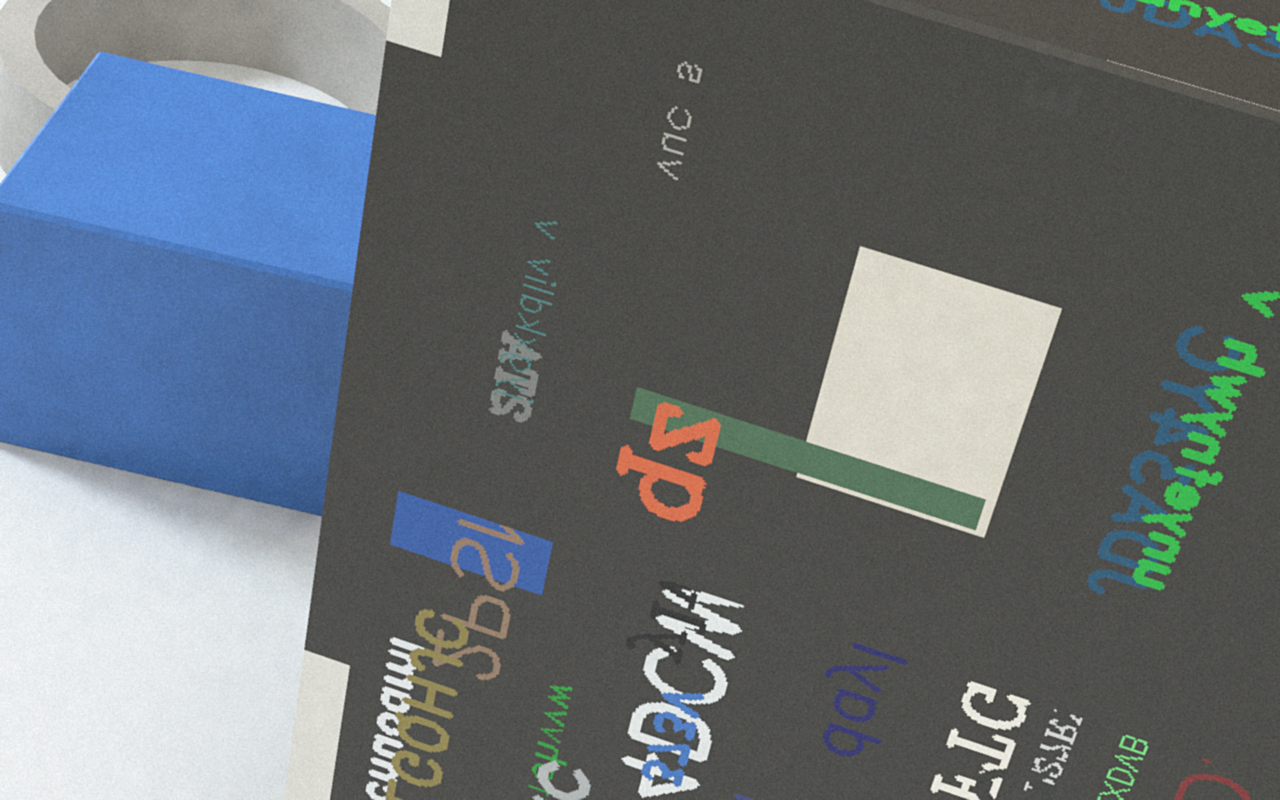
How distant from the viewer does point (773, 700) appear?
0.928ft

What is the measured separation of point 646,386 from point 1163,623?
6.3 centimetres

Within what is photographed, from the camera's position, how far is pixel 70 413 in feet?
1.35

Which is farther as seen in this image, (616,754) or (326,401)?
(326,401)

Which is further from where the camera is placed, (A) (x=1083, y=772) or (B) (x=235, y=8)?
(B) (x=235, y=8)

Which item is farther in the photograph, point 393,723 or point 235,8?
point 235,8

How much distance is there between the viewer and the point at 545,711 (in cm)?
29.4

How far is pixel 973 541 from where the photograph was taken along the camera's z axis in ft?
0.86

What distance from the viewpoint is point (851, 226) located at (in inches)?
9.73

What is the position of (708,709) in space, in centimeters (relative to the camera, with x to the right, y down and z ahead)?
(0.8, 3.7, 28.7)

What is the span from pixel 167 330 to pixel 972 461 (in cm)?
18.3

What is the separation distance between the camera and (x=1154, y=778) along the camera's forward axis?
0.895 feet

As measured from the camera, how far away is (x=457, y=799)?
1.005 ft

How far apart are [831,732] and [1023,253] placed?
2.74 inches

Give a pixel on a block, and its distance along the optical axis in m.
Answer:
(182, 280), 0.393 m

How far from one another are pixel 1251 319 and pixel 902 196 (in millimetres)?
37

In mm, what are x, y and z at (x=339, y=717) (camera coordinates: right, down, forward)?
(-39, 41, 305)

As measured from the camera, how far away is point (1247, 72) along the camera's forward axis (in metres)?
0.23
